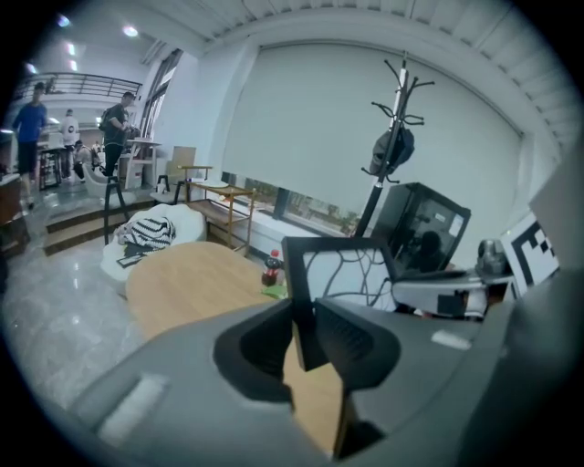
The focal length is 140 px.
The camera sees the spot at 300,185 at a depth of 123cm.
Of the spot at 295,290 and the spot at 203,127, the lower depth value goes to the spot at 295,290.
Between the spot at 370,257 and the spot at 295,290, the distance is 9cm.
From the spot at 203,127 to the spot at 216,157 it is 42cm.
